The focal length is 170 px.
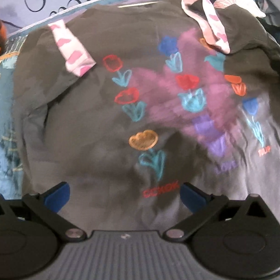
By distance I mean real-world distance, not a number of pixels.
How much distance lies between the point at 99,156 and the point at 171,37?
0.24 m

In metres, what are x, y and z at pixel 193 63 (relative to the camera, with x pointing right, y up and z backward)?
(0.092, 0.126, -0.252)

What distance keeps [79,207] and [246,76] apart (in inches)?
12.97

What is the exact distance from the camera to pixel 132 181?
211 millimetres

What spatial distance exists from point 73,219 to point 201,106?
23.8cm

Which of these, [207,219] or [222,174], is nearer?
[207,219]

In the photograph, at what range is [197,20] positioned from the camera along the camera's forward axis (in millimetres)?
280

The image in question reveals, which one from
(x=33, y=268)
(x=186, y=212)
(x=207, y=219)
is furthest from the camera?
(x=186, y=212)

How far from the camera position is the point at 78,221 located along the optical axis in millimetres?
191

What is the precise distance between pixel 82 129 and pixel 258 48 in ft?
1.20

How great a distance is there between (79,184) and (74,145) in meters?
0.06

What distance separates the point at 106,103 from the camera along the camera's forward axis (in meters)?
0.24

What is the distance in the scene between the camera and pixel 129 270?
4.0cm

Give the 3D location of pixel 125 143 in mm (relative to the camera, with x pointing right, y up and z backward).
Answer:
(-20, -5, -227)

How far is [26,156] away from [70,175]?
9.1 cm

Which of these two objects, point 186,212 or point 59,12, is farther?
point 59,12

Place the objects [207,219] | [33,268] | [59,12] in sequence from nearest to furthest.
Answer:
[33,268]
[207,219]
[59,12]

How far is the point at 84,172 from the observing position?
21.6 cm

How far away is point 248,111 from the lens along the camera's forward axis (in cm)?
22.4

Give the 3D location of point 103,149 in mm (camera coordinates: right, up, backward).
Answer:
(-49, -12, -226)

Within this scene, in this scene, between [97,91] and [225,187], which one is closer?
[225,187]

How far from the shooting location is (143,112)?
0.782 ft

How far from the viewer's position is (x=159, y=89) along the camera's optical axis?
0.24 m
